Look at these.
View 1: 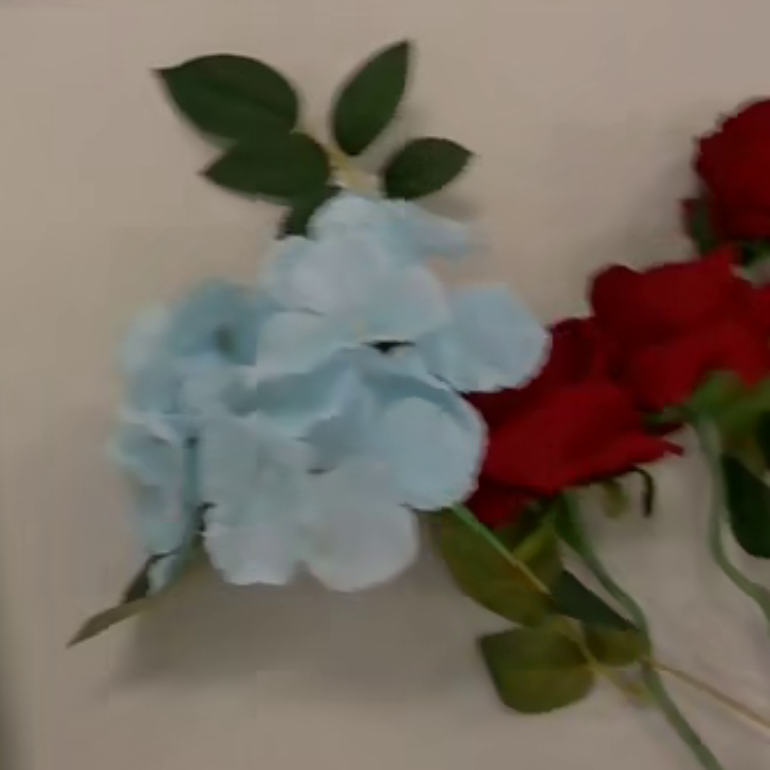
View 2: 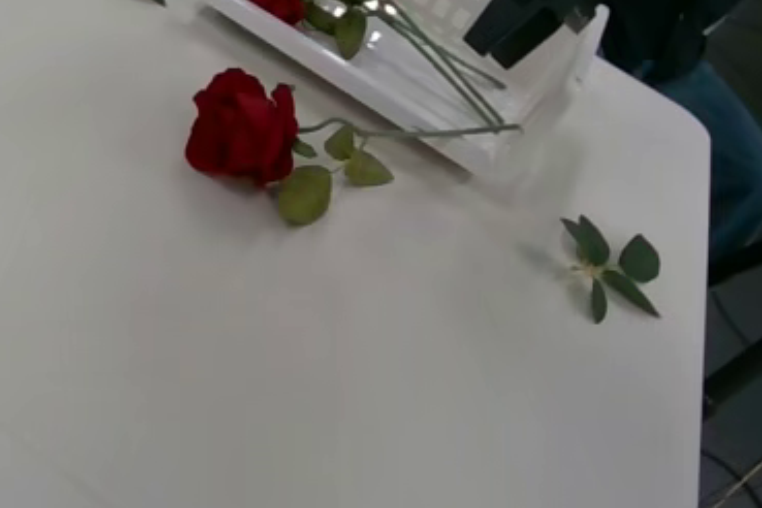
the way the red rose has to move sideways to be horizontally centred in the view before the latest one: left.
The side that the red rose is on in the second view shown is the left.
